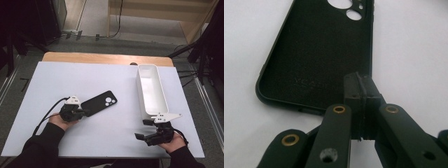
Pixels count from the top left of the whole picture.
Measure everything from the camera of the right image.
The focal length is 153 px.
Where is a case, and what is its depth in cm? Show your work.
Pixel: (321, 52)
Endpoints: (269, 54), (372, 56)
Apparent size = √((372 - 269)² + (56 - 54)²) = 103 px
Actual size ≈ 8.4 cm
Distance from the camera = focal length × actual size / apparent size = 153 × 8.4 / 103 = 12.5 cm
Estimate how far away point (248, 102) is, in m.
0.102
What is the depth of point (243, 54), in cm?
11.7
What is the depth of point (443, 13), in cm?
20.7
